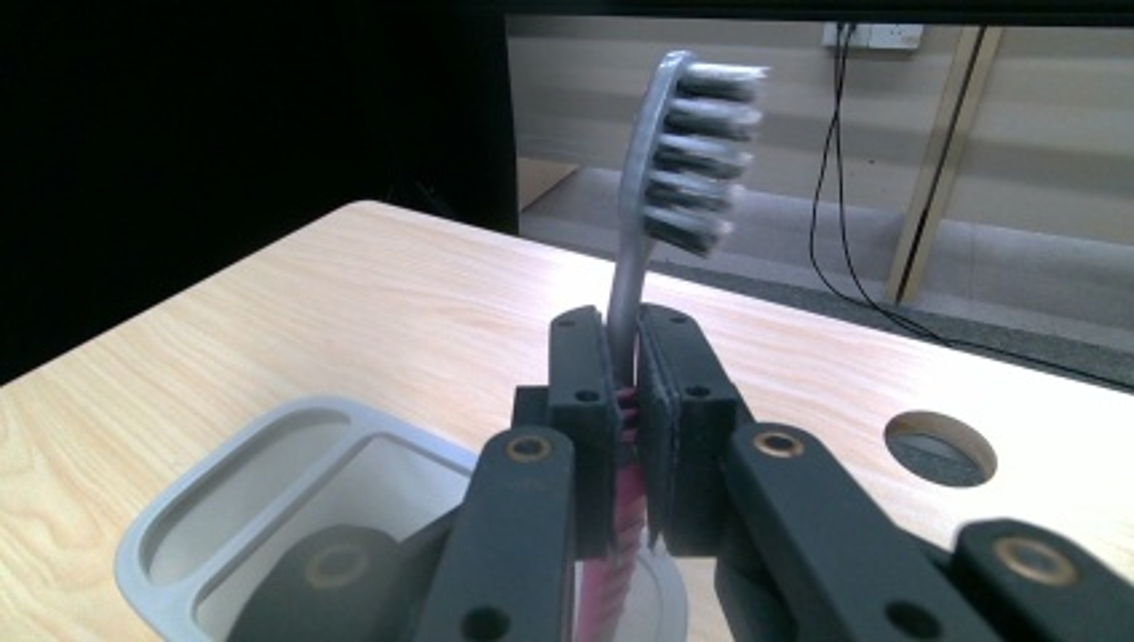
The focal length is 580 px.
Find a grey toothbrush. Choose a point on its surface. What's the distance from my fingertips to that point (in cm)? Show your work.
Where the fingertips would meet: pixel (612, 354), depth ≈ 11.2 cm
Grey toothbrush: pixel (686, 161), depth ≈ 8.8 cm
Ahead = object depth - fingertip depth = 8.8 - 11.2 = -2.4 cm
Right of the fingertips ≈ 0.9 cm
Down from the fingertips ≈ -3.1 cm
Distance = √(ahead² + right² + down²) = √((-2.4)² + 0.9² + (-3.1)²) = 4.0 cm
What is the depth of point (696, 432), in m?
0.076
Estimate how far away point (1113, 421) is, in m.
0.302
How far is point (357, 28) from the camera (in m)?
1.305
